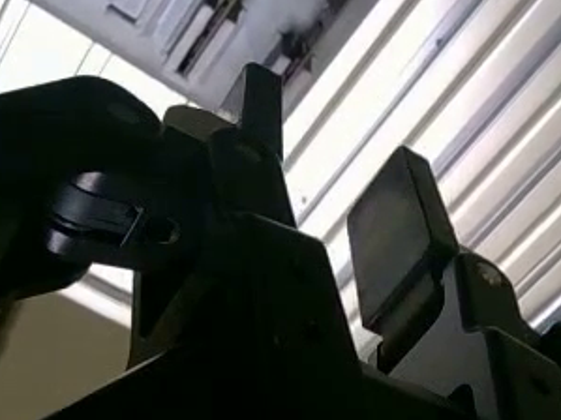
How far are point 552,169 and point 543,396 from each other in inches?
10.97

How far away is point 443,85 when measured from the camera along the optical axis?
1.069 feet

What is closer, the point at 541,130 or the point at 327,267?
the point at 327,267

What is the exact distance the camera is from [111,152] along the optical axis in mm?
98

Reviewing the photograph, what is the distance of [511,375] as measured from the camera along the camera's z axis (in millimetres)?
89

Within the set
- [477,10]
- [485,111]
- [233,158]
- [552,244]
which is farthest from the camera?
[552,244]

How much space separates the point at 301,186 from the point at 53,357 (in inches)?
7.83

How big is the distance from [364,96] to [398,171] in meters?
0.189

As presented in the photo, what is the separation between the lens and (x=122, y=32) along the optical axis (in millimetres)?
307

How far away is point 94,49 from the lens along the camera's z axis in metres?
0.321

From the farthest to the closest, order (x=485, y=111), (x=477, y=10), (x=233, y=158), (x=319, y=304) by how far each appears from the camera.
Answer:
1. (x=485, y=111)
2. (x=477, y=10)
3. (x=233, y=158)
4. (x=319, y=304)

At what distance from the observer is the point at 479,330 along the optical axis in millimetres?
100

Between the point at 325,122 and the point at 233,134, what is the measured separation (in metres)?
0.224

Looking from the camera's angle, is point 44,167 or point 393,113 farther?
point 393,113

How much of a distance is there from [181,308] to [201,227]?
0.038 ft

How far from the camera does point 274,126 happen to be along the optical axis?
0.408 ft

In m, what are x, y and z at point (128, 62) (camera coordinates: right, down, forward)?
(-0.065, -0.064, 0.318)

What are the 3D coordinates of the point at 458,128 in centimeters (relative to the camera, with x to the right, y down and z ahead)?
(8.2, -3.8, 33.7)

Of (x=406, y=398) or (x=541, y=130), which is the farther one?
(x=541, y=130)

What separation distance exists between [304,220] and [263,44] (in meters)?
0.096

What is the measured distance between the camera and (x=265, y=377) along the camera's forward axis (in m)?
0.072

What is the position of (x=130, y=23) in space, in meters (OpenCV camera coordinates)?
(-0.061, -0.077, 0.302)

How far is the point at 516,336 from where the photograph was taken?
0.107 m
